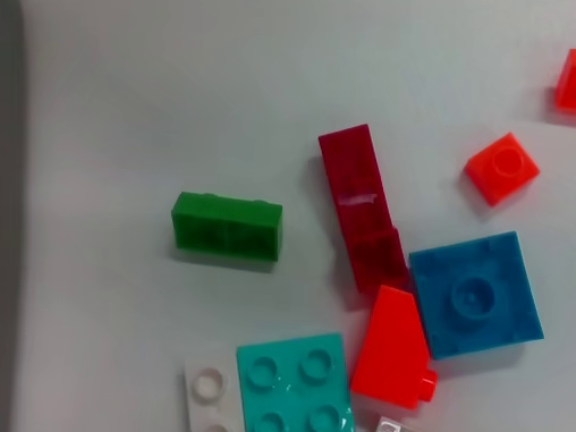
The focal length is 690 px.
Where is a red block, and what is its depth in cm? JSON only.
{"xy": [392, 373], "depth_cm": 19.3}
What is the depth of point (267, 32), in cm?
22.7
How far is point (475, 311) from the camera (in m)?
0.196
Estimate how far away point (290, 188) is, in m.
0.216
